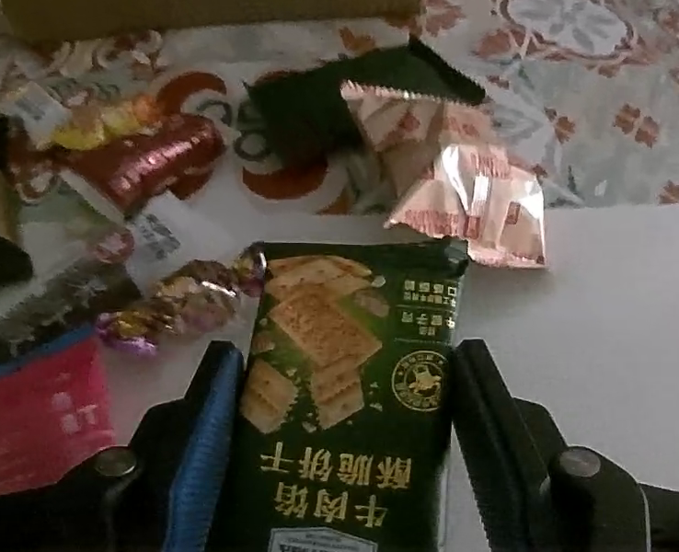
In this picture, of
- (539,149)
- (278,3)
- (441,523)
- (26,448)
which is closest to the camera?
(441,523)

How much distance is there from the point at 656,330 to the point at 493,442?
11.7cm

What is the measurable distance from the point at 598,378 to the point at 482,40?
0.185m

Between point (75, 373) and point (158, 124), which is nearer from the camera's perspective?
point (75, 373)

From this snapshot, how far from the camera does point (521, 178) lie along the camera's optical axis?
0.174 metres

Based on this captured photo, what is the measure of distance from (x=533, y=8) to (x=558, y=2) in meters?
0.022

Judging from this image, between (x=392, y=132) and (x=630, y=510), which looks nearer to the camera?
(x=630, y=510)

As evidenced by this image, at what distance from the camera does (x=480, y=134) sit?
17.5cm

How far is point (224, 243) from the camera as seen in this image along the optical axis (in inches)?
7.40

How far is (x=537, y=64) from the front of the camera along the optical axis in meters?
0.253

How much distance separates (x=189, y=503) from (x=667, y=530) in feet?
0.230

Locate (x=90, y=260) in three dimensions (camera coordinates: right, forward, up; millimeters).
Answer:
(-78, 166, 3)

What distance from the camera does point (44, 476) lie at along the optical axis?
0.400ft

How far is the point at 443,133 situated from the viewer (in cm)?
16.8

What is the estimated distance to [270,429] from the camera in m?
0.109

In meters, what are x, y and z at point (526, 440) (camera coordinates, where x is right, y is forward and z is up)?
(0.029, 0.084, -0.027)

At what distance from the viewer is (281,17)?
269 millimetres

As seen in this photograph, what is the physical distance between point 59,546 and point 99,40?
27.7cm

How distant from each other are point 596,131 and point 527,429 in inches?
7.25

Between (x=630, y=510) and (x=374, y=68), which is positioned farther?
(x=374, y=68)

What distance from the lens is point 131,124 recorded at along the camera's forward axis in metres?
0.204

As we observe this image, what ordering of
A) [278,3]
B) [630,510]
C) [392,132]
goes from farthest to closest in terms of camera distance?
[278,3], [392,132], [630,510]

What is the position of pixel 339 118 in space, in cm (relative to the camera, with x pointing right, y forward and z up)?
(0.0, 21.3, 6.0)
